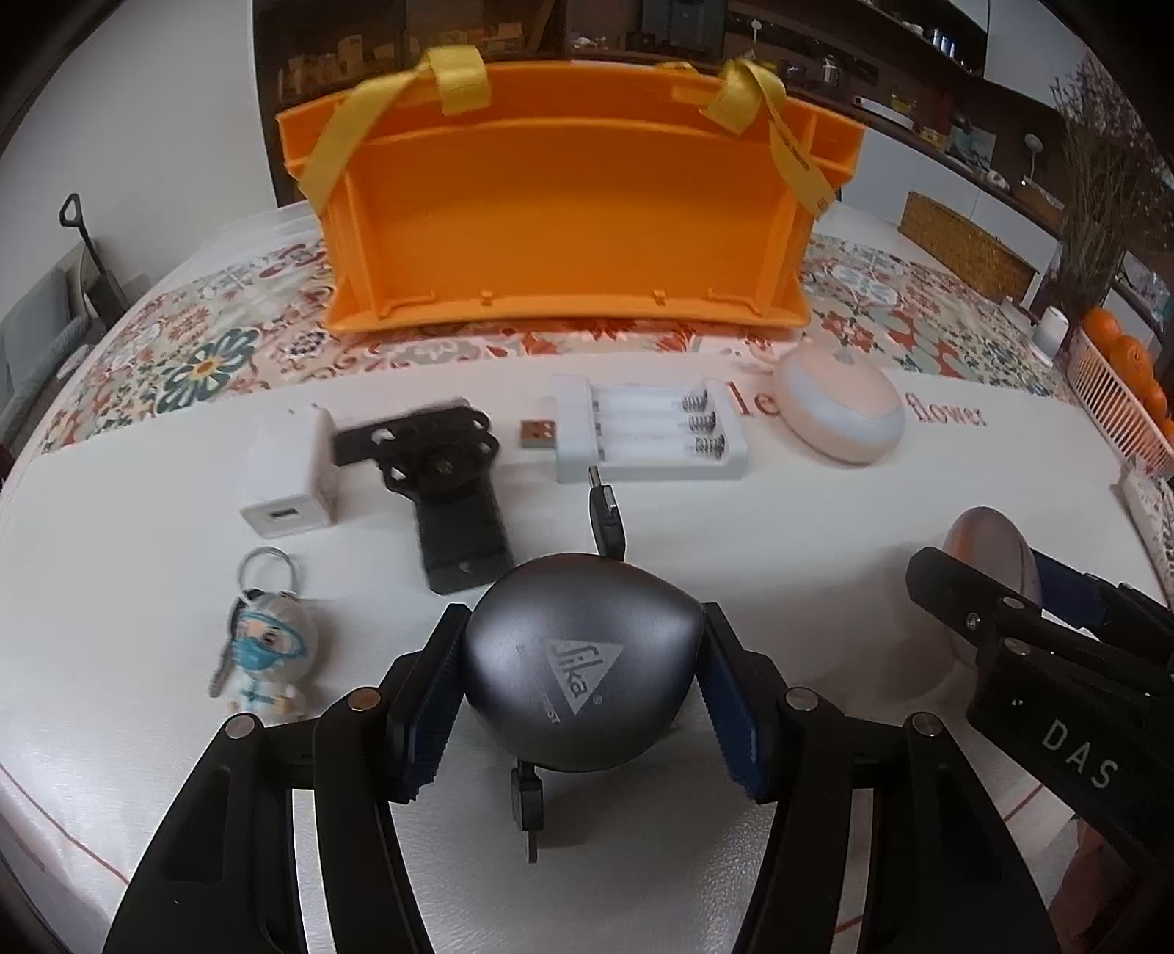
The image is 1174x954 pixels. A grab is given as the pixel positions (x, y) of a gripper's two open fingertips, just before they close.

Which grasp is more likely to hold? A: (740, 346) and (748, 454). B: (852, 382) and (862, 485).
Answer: B

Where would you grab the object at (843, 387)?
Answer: [[752, 397], [905, 439]]

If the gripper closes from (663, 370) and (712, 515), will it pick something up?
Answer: Yes

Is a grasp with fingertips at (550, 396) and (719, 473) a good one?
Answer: No

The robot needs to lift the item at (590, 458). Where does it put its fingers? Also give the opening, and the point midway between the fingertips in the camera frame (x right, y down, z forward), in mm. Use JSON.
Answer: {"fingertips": [[607, 379], [696, 500]], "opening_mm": 76, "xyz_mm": [27, -28, 184]}

